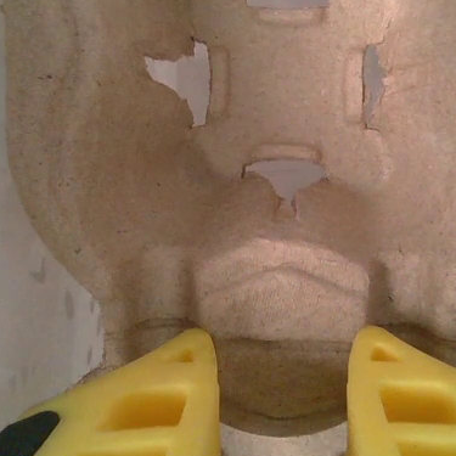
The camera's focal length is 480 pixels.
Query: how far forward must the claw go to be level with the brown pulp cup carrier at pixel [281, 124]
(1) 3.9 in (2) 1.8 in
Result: (2) 1.8 in
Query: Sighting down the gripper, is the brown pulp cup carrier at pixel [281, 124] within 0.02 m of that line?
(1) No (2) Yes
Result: (1) No
